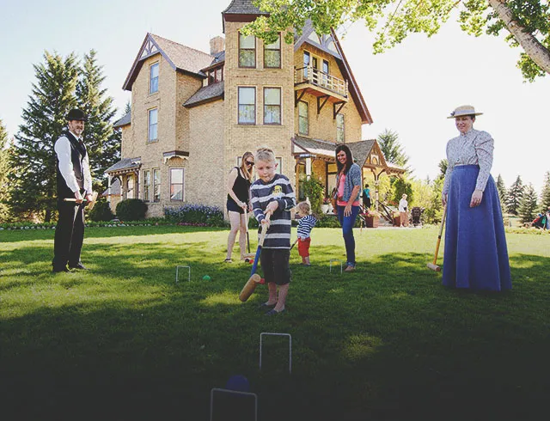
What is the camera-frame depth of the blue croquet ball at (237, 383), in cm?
181.8
